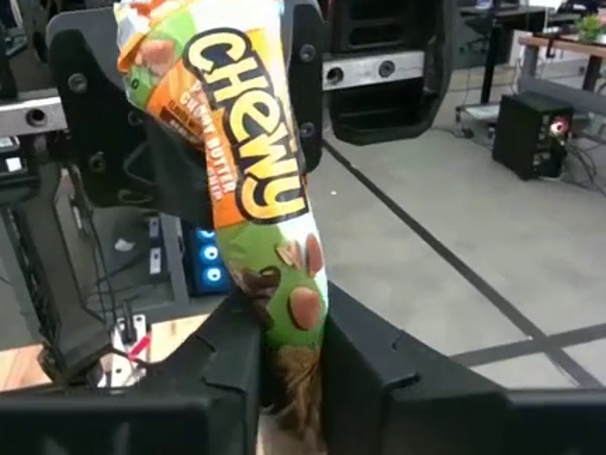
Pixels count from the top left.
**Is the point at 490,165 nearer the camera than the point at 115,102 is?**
no

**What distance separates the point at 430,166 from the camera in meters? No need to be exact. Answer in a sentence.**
The estimated depth of the point at 430,166 from the camera is 3.7 m.

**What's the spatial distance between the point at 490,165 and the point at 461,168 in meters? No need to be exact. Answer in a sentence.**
The straight-line distance between the point at 490,165 and the point at 461,168 is 0.2 m.

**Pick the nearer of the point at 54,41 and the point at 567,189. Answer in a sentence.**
The nearer to the camera, of the point at 54,41 and the point at 567,189, is the point at 54,41.

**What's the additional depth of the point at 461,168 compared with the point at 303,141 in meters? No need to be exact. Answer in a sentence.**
The point at 461,168 is farther from the camera than the point at 303,141 by 3.5 m.

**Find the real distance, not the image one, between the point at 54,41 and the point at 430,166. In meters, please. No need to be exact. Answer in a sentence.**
In the real scene, the point at 54,41 and the point at 430,166 are separated by 3.8 m, point to point.

